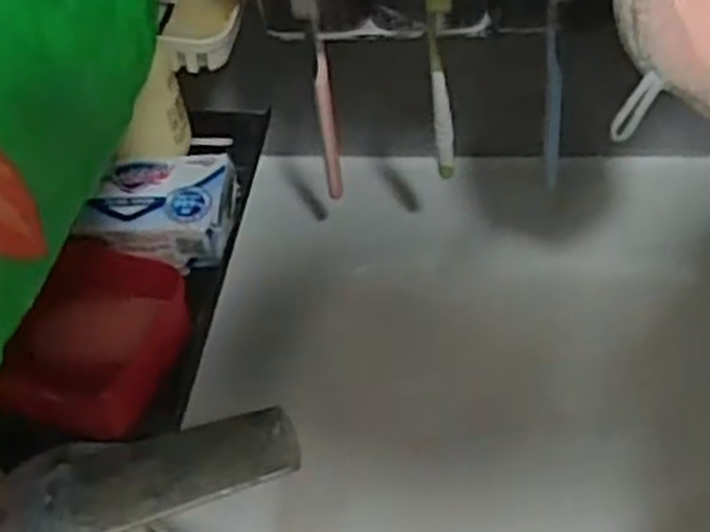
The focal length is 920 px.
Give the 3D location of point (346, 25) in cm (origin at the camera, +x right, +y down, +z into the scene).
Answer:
(-0.5, -14.6, 54.4)

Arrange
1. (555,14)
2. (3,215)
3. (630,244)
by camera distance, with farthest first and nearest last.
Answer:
1. (630,244)
2. (555,14)
3. (3,215)

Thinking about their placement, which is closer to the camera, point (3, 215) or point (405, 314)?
point (3, 215)

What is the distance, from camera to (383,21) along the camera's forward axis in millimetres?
541

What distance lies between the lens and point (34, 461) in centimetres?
44.0

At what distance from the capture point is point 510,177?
0.761 meters

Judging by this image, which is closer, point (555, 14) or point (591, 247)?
point (555, 14)

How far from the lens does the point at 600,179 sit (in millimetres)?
747

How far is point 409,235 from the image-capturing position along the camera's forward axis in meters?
0.733

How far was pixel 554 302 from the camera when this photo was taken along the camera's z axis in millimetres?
696

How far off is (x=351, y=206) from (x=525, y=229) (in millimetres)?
141

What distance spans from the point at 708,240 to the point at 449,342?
20.8 cm

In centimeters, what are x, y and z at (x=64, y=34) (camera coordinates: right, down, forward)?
(-6.5, -5.2, 20.2)

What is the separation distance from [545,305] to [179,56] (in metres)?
0.328

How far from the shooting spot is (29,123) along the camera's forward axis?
0.612ft

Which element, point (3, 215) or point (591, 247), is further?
point (591, 247)

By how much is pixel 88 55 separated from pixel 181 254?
0.303m

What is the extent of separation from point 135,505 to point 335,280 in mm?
338

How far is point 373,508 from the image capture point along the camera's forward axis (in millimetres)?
673

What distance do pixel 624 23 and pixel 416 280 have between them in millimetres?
297

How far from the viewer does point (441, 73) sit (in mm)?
589

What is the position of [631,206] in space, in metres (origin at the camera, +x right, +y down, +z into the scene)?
(0.218, -0.047, 0.716)

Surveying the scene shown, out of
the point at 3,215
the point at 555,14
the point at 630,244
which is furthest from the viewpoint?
the point at 630,244
